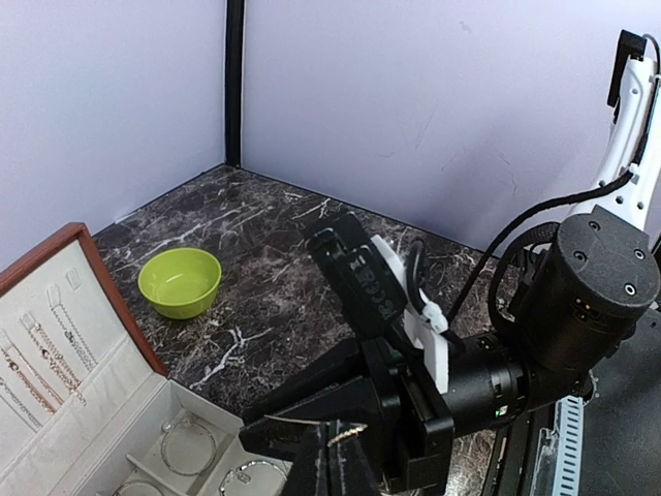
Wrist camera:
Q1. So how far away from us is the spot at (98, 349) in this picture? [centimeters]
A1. About 25.6 cm.

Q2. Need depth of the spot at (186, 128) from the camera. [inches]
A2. About 28.6 in.

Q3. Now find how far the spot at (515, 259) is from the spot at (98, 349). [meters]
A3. Straight line: 0.684 m.

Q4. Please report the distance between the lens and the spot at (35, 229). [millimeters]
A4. Its depth is about 468 mm.

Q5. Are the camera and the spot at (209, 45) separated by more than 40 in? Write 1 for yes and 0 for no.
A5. 0

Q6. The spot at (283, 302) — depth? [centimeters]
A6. Approximately 49.0 cm.

